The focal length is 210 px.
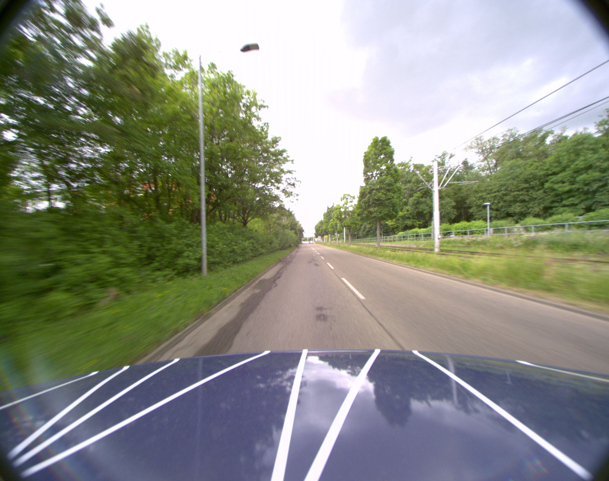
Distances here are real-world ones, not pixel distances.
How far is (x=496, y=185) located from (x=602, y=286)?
58.1 meters

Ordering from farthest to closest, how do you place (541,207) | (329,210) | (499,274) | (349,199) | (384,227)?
1. (329,210)
2. (384,227)
3. (541,207)
4. (349,199)
5. (499,274)

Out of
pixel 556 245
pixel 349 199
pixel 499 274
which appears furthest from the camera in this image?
pixel 349 199

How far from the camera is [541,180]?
35.4m

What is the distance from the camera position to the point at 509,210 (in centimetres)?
3945

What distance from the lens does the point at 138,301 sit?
534 cm

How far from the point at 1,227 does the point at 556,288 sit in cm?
1049

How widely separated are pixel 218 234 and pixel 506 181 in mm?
54252

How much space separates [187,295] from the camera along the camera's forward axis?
559cm

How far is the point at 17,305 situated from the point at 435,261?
1185 cm

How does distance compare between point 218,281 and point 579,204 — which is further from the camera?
point 579,204

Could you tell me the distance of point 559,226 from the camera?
57.7ft

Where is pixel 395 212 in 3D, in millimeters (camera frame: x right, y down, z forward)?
(7279, -2459, 17406)

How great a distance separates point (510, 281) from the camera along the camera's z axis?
19.7ft

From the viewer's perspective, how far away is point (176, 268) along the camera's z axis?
7404 millimetres

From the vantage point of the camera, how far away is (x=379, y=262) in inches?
571

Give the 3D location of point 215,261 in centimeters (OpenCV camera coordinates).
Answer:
(-379, 76, 895)

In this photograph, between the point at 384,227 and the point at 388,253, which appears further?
the point at 384,227

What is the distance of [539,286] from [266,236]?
18.5 meters

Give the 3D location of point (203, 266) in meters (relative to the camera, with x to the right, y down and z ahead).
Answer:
(-3.69, 0.86, 7.69)

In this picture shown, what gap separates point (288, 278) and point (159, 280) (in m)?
4.86

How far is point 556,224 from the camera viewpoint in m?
17.7

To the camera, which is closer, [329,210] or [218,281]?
[218,281]
